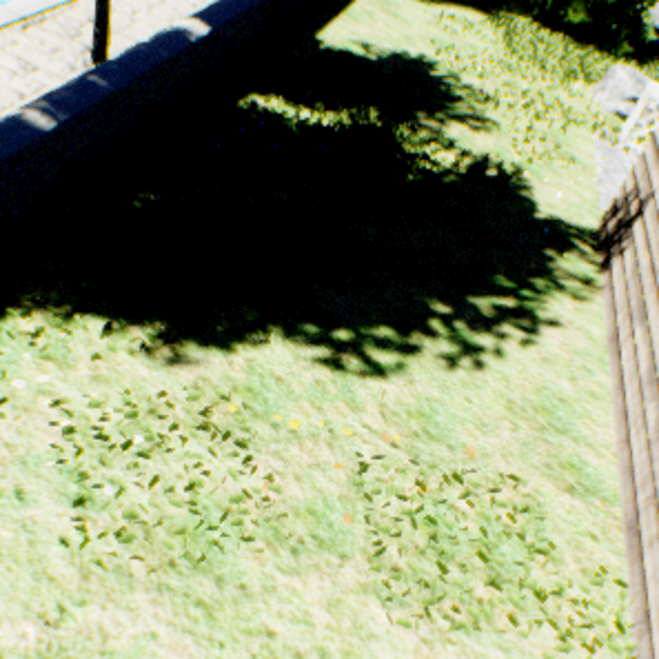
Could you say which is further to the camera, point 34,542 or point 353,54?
point 353,54

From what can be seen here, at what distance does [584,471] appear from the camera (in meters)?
6.18

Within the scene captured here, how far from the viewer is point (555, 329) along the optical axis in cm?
799

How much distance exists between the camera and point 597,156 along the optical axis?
13219 millimetres

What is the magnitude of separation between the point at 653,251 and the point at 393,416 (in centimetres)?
389

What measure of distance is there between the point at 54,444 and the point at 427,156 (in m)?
7.39

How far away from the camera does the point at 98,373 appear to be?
213 inches

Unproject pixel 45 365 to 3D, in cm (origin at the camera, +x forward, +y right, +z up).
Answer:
(533, -209, -31)

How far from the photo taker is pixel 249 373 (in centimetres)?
590

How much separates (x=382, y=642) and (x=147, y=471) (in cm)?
195

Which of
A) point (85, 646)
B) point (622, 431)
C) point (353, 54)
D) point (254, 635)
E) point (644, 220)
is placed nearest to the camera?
point (85, 646)

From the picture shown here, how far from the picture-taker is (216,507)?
4731 millimetres

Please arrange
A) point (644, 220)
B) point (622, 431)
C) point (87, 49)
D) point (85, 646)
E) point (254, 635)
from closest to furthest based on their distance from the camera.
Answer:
point (85, 646) → point (254, 635) → point (622, 431) → point (644, 220) → point (87, 49)

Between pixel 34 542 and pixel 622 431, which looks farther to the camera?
pixel 622 431

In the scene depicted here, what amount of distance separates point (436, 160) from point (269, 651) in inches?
321

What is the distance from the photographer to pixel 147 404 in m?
5.30

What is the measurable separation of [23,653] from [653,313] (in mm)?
6308

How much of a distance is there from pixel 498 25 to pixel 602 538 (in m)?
15.6

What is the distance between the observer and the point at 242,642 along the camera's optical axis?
400 centimetres

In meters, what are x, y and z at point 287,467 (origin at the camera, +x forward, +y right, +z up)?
(5.20, -0.31, -1.05)

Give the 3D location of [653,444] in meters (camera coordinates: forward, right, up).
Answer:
(5.87, 2.76, -1.01)

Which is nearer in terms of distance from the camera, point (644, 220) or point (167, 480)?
point (167, 480)

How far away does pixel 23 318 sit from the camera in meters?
5.63
